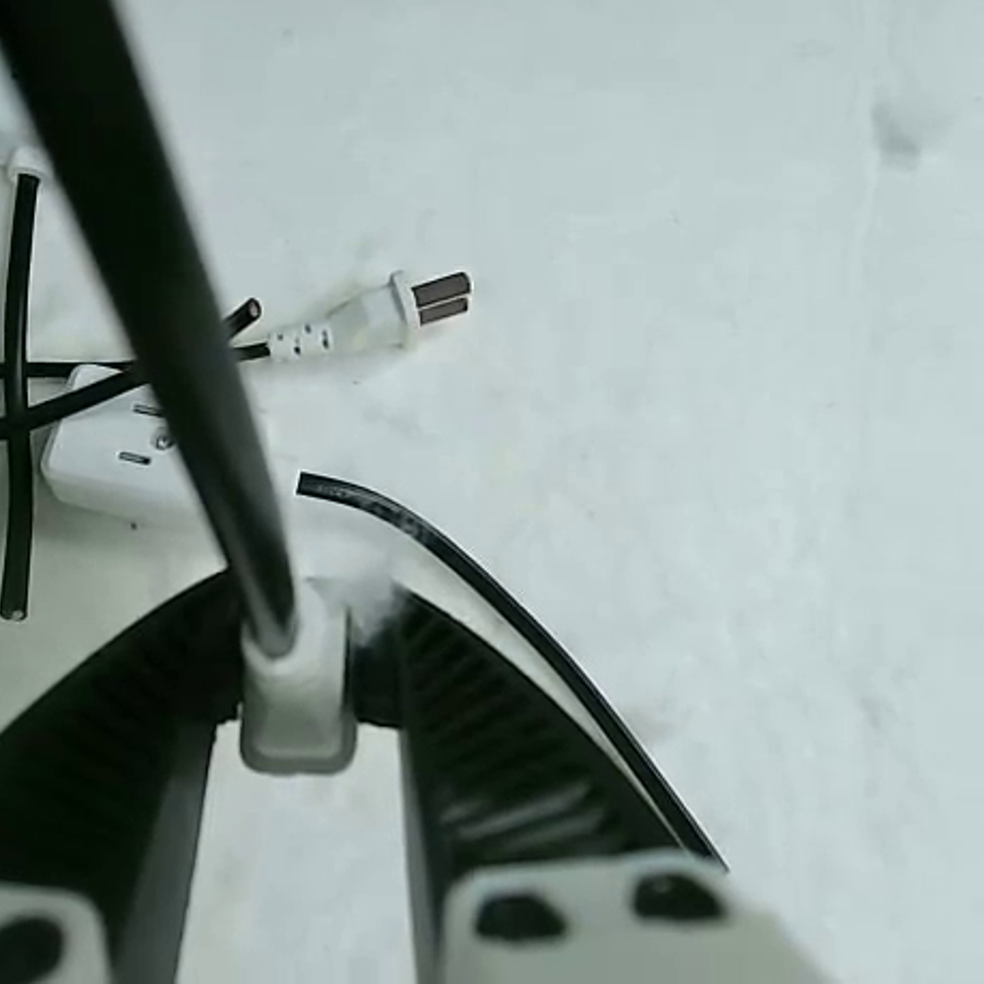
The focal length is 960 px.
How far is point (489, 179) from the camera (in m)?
0.27
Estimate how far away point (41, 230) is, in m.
0.25
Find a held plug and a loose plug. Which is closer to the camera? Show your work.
Held plug: at (292, 706), depth ~ 11.7 cm
Loose plug: at (389, 314), depth ~ 23.9 cm
Depths: 11.7 < 23.9
Closer: held plug
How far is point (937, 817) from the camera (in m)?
0.22
